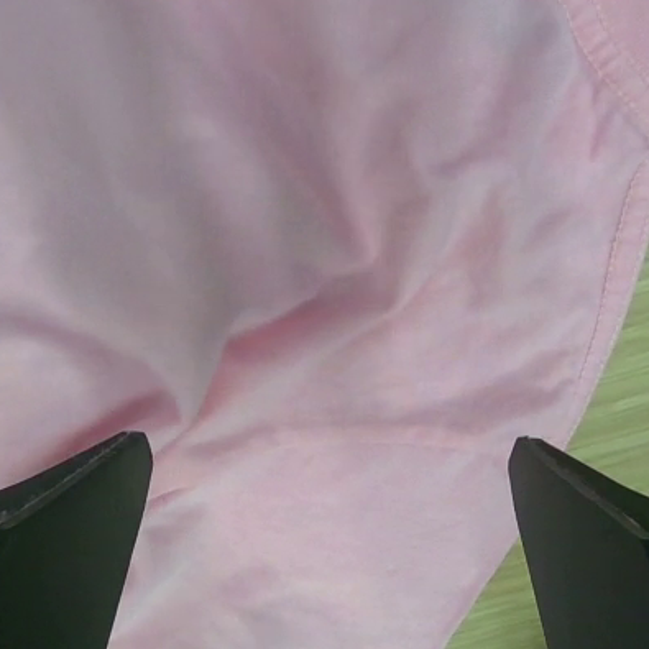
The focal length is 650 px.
> Moving forward 4.7 centimetres along where it's aimed, does the hand stay short of the pink cloth at pixel [306, 232]?
Yep
